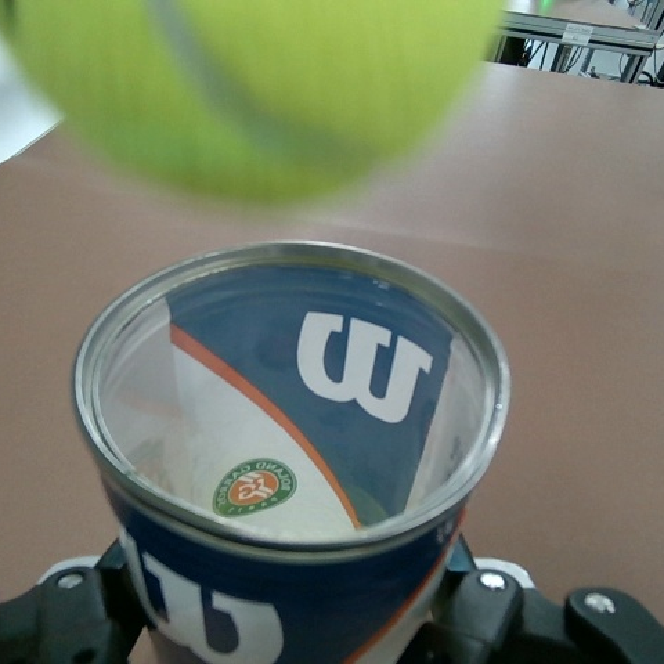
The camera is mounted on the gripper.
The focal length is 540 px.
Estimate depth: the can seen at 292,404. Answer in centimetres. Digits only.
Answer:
16.0
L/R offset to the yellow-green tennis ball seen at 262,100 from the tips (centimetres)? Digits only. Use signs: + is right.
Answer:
-0.4
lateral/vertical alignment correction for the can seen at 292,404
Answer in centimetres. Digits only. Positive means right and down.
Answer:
[-0.1, -4.3]
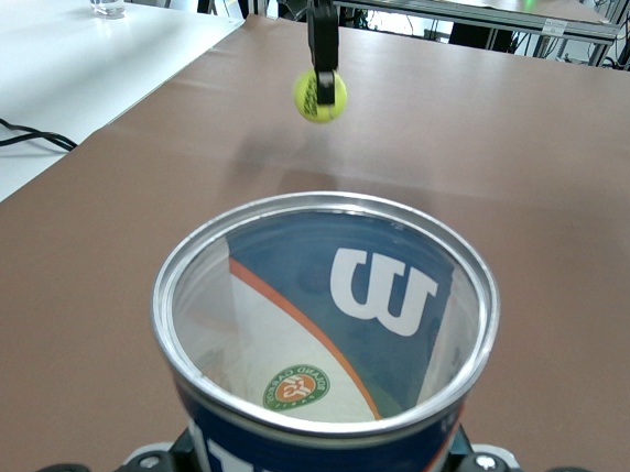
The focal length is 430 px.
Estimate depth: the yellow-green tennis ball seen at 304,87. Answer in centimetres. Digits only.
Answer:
47.4
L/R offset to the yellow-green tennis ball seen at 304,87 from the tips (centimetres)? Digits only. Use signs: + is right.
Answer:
-4.7
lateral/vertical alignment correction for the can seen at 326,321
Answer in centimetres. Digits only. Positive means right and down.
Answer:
[0.0, -4.3]
